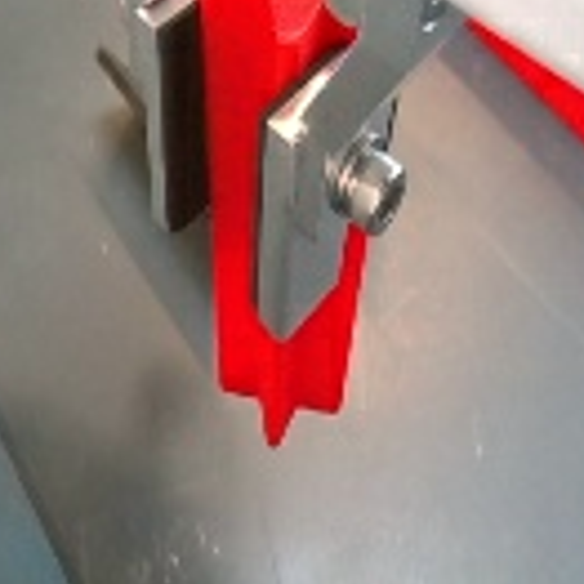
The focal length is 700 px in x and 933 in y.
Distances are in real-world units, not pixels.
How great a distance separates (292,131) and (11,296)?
10.34 inches

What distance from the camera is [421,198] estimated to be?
391 millimetres

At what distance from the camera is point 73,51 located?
0.43 m

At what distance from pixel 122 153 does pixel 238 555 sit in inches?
7.51

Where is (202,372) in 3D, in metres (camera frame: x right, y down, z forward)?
(-0.042, 0.028, 0.324)

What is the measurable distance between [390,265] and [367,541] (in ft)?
0.38

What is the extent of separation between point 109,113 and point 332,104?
0.32m

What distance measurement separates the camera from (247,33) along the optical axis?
12.8cm

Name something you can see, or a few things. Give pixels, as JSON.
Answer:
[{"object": "star", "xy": [265, 332]}]

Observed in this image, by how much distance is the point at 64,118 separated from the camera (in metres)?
0.40

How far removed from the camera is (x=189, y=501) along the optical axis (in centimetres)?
29.1

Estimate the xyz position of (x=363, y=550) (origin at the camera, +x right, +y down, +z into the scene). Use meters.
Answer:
(0.029, 0.081, 0.289)

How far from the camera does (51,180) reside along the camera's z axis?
1.231 feet

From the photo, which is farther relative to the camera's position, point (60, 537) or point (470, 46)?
point (470, 46)

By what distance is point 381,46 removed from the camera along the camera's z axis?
0.328 feet

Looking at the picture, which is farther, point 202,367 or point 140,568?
point 202,367

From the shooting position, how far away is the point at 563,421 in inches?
12.95

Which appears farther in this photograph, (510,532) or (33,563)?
(510,532)
